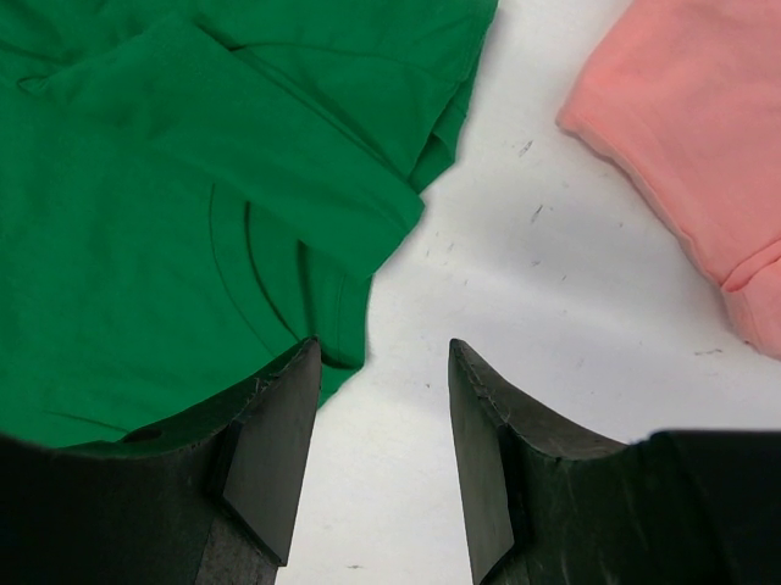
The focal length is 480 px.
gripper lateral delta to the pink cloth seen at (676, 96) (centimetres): right: 15
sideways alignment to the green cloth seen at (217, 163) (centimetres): left: 9
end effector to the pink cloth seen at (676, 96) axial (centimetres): 15
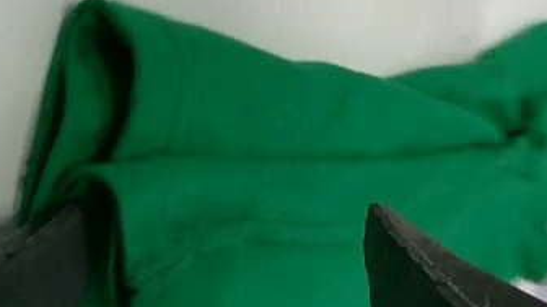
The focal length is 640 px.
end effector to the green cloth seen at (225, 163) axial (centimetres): 3
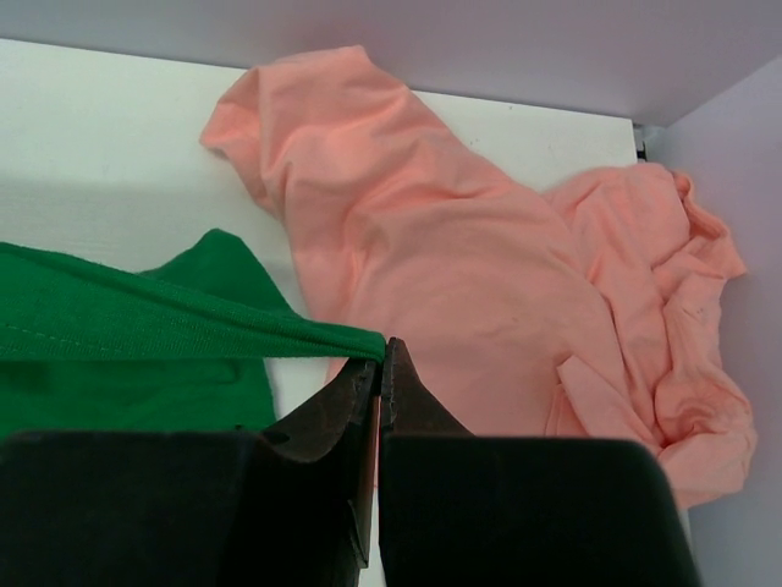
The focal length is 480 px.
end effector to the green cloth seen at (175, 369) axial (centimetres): 7
